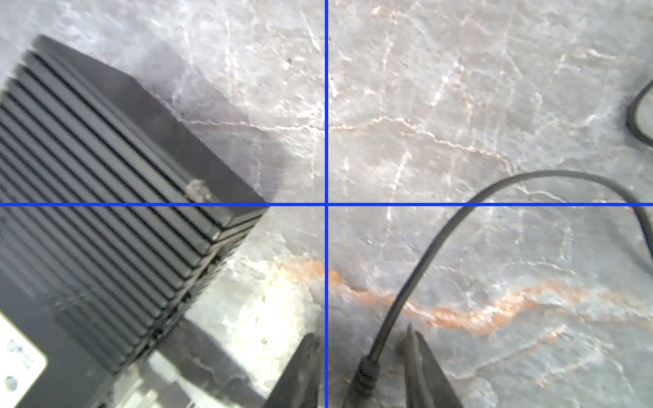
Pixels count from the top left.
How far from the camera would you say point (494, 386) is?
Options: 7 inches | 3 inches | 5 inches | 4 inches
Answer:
4 inches
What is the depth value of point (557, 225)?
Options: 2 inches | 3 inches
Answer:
3 inches
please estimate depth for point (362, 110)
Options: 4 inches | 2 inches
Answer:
4 inches
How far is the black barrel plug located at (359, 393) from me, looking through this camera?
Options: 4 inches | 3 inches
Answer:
4 inches
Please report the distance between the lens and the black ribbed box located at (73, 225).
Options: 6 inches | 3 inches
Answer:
3 inches
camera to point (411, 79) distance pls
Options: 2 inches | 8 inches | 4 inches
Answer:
4 inches
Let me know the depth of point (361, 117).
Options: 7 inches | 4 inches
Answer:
4 inches
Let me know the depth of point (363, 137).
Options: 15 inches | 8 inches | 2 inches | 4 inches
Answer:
4 inches
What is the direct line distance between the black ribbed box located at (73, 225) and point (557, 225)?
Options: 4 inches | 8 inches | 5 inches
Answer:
5 inches
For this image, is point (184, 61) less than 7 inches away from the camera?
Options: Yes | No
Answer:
Yes
